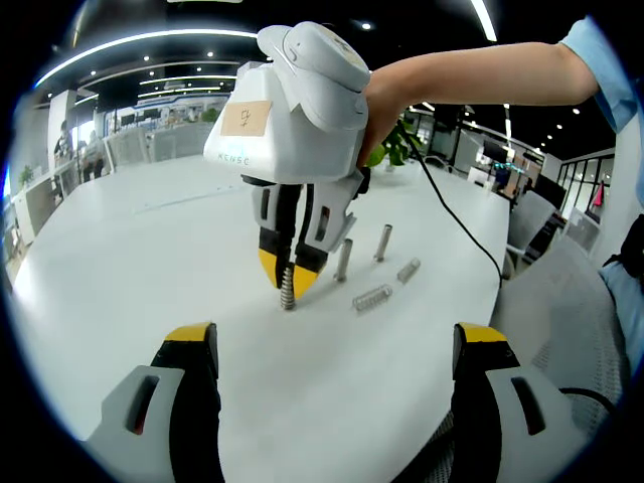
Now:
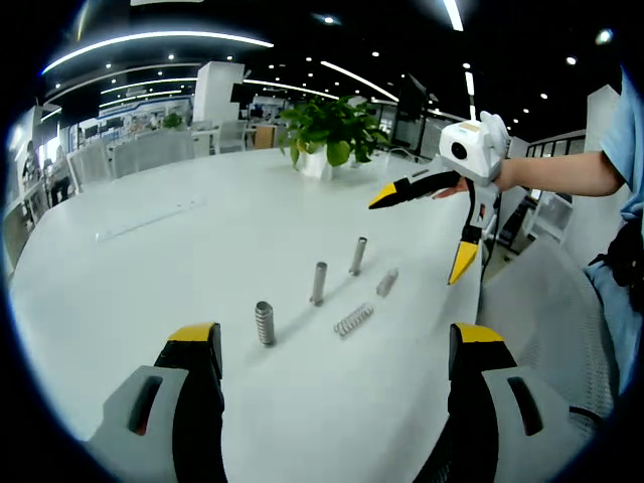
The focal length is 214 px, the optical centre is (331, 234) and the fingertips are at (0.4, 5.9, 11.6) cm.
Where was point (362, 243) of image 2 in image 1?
[387, 230]
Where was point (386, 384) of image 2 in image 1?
[400, 362]
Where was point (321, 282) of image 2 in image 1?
[345, 260]
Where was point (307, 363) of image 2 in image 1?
[323, 331]
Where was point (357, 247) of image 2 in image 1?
[383, 234]
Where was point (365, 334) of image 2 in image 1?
[383, 312]
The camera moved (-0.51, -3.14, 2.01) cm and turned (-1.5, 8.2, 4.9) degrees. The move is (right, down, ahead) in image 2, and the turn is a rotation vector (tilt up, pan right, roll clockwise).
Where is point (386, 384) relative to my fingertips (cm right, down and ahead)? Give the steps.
In image 1: (400, 362)
Lens distortion: too large to triangulate
Depth by eye ≈ 16.2 cm
Right of the camera ≈ 5.3 cm
Down from the camera ≈ 14.4 cm
Offset = (right, down, depth) - fingertips = (5.3, 14.4, 16.2) - (0.4, 5.9, 11.6) = (4.9, 8.5, 4.6) cm
Between the fingers? no
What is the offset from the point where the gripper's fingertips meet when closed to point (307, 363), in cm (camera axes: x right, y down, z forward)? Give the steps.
In image 1: (323, 331)
Lens distortion: too large to triangulate
Depth by eye ≈ 17.6 cm
Right of the camera ≈ -2.3 cm
Down from the camera ≈ 12.3 cm
Offset = (right, down, depth) - fingertips = (-2.3, 12.3, 17.6) - (0.4, 5.9, 11.6) = (-2.7, 6.4, 6.0) cm
Between the fingers? no
